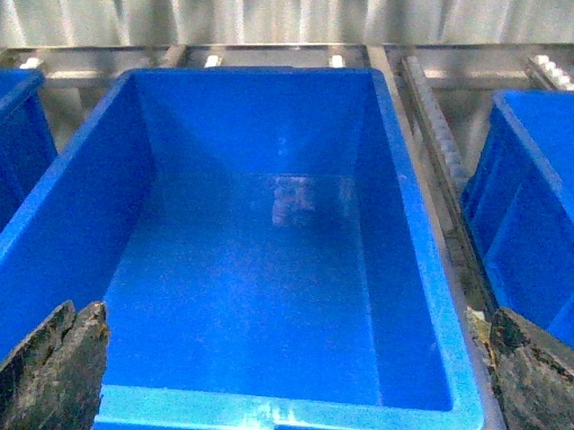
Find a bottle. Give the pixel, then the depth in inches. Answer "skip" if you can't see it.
skip
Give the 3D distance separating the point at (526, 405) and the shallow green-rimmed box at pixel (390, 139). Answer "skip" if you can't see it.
skip
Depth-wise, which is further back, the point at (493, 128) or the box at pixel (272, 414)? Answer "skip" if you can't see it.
The point at (493, 128)
